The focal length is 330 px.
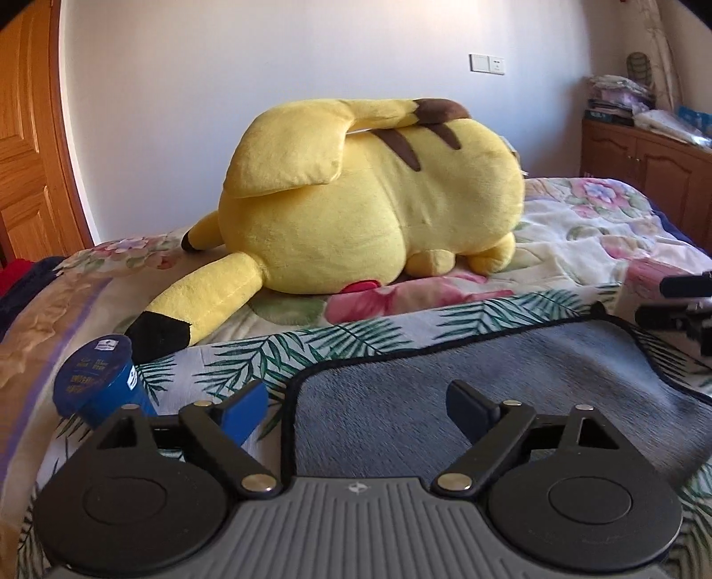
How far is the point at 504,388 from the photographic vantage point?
0.20m

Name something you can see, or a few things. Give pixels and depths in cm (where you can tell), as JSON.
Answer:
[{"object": "floral bedspread", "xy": [601, 235], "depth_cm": 47.9}, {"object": "grey towel", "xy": [512, 384], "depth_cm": 20.8}, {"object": "big yellow plush toy", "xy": [364, 200], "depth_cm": 33.6}, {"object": "blue cylindrical container", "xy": [97, 384], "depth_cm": 15.1}, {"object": "wooden cabinet", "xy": [654, 168]}]

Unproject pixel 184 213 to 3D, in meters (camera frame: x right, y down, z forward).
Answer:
(-0.786, -0.430, 1.300)

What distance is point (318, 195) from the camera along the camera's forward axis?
31.6 centimetres

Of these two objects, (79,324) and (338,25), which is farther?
(338,25)

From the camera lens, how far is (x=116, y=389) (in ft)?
0.52

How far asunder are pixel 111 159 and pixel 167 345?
144.0 cm

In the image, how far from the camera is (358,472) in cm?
16.3

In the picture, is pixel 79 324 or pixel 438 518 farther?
pixel 79 324

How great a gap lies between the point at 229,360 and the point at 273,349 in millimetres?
40

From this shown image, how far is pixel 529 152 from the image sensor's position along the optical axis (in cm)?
132.3

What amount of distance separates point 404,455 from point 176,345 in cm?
22.1

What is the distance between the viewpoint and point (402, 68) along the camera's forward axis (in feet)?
3.58

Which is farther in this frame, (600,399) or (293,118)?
(293,118)

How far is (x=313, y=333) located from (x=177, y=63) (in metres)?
1.40

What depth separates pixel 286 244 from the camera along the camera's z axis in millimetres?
324

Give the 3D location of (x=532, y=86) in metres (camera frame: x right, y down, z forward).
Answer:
(0.813, -1.045, 1.137)

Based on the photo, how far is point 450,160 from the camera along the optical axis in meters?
0.35
